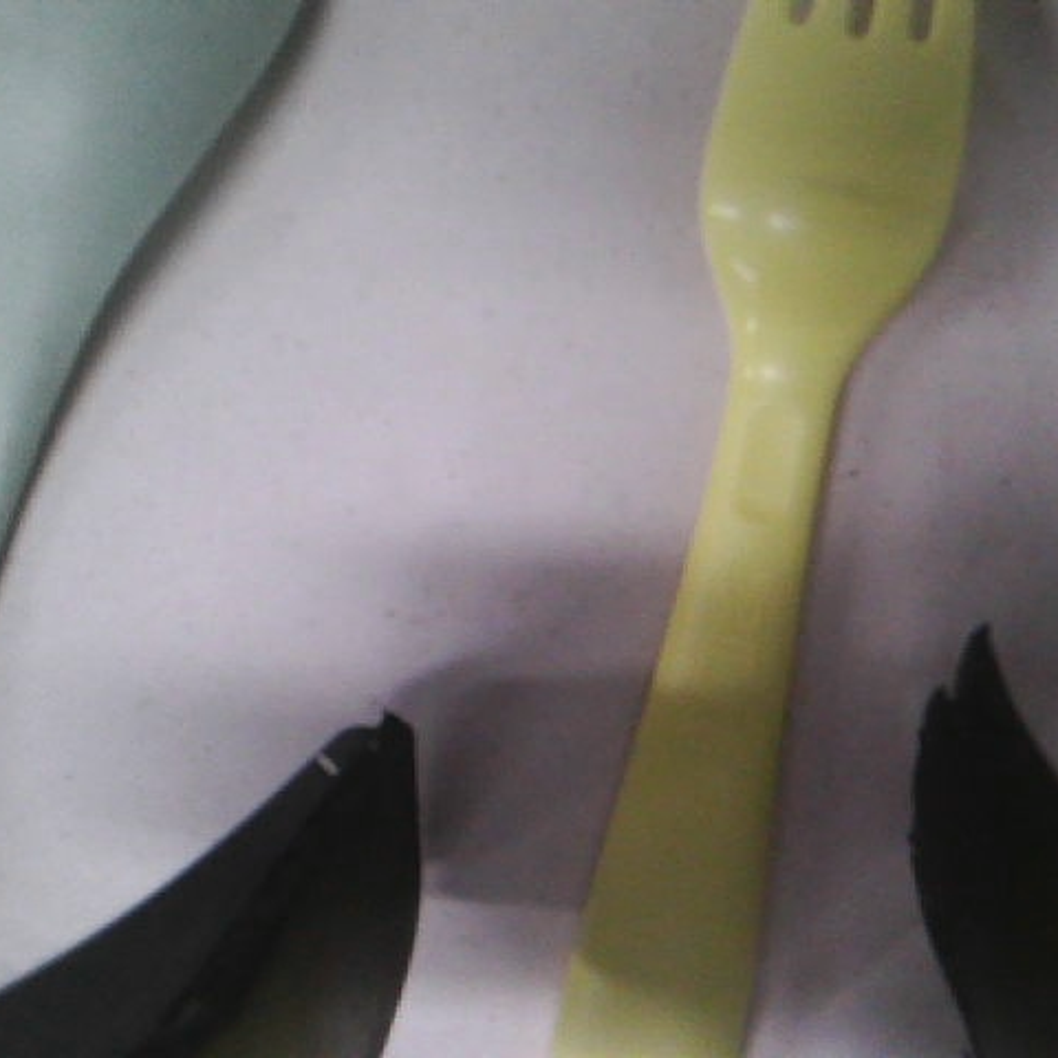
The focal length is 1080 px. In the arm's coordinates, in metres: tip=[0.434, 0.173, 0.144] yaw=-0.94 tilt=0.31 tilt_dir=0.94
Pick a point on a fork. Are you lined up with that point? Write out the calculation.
Fork: pixel (834, 153)
Spot straight below the gripper: (668, 779)
Error right in the image ~ 0.019 m
Error up in the image ~ 0.067 m
Image right, in the arm's axes = (cos(yaw), sin(yaw)) = (cos(-0.94), sin(-0.94)) = (0.590, -0.808)
Image up, in the arm's axes = (-sin(yaw), cos(yaw)) = (0.808, 0.590)
Move = error right * image right + error up * image up = 0.019 * (0.590, -0.808) + 0.067 * (0.808, 0.590) = (0.065, 0.024) m
Goal = tip + move = (0.434, 0.173) + (0.065, 0.024) = (0.499, 0.197) m
Length of the move = sqrt(0.065**2 + 0.024**2) = 0.069 m
Lined up (within 0.02 m)? 0.069 >= 0.02, so no
